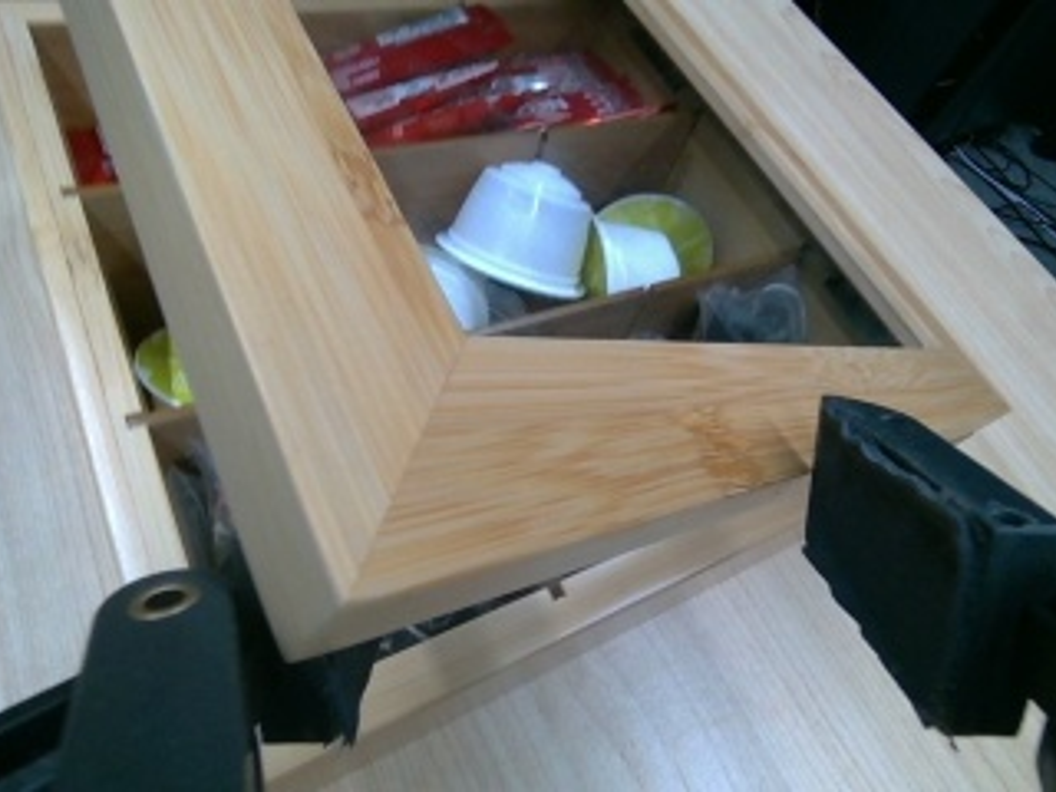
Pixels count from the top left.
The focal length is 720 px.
Question: How wide do my fingers need to spread to hold the cup at (516, 235)? In cm, please. Digits only.
Answer: 4.0

Question: Say the depth of the cup at (516, 235). In cm, please. Digits only.
Answer: 22.1

